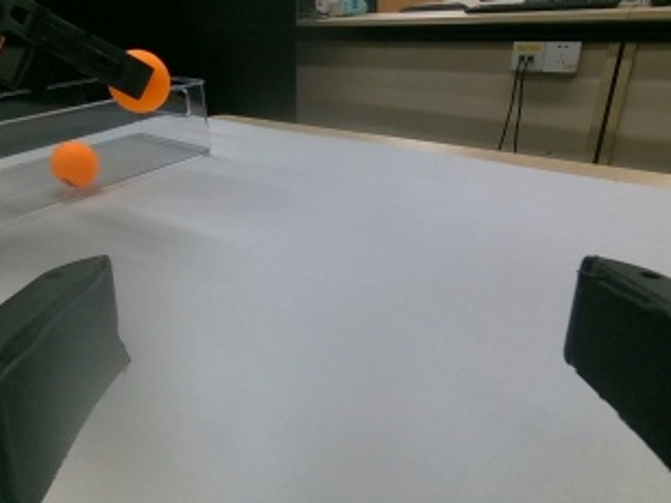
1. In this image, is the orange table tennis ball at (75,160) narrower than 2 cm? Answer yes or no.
no
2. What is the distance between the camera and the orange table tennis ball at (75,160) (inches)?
Depth: 15.6 in.
